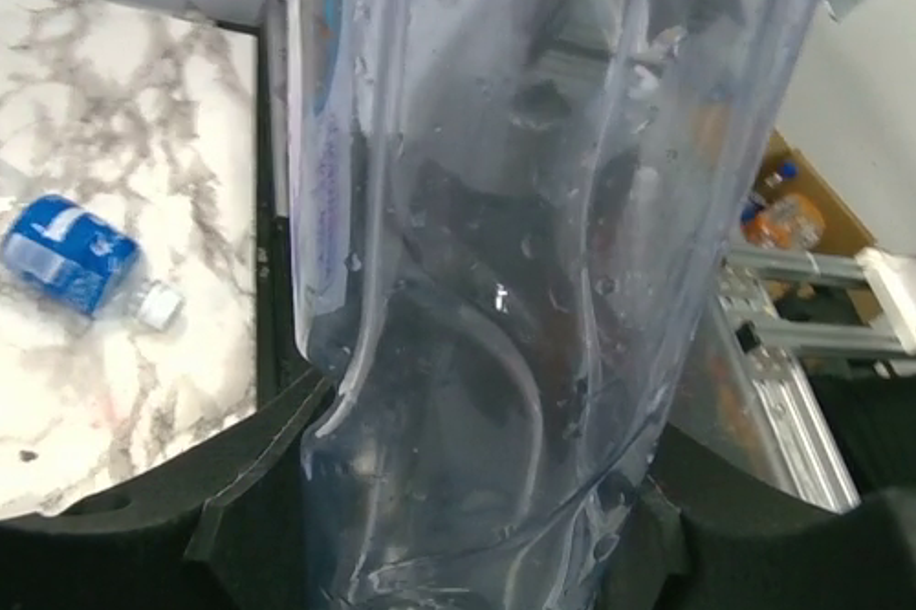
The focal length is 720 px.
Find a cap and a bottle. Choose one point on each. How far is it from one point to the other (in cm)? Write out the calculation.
Cap: at (158, 306), depth: about 51.4 cm
Bottle: at (54, 246), depth: about 47.3 cm
Difference in the image plane: about 6.6 cm
Depth difference = 51.4 - 47.3 = 4.1 cm
Total distance = sqrt(difference in the image plane^2 + depth difference^2) = sqrt(6.6^2 + 4.1^2) = 7.8 cm
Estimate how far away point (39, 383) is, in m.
0.476
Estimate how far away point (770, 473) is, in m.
0.744
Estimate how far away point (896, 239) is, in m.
1.991
